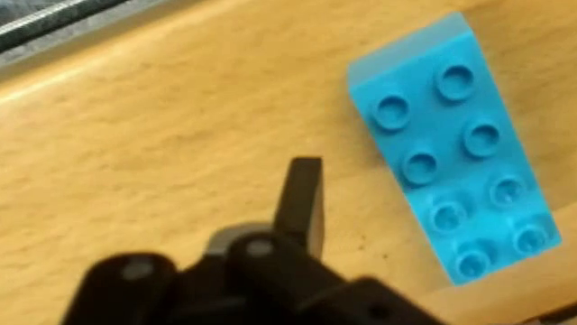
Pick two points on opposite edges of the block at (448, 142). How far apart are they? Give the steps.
Physical span ~ 7.1 cm
Endpoints: (400, 40), (508, 266)
Span in the image = sqrt((508 - 400)**2 + (266 - 40)**2) = 250 px
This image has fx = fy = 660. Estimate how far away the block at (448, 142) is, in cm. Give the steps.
Depth = focal length * physical span / span in the image = 660 * 7.1 / 250 = 18.7 cm
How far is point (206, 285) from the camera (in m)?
0.113
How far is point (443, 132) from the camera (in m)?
0.176
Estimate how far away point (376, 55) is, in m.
0.184
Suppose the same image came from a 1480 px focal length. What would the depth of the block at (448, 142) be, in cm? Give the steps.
Depth = focal length * physical span / span in the image = 1480 * 7.1 / 250 = 42.0 cm
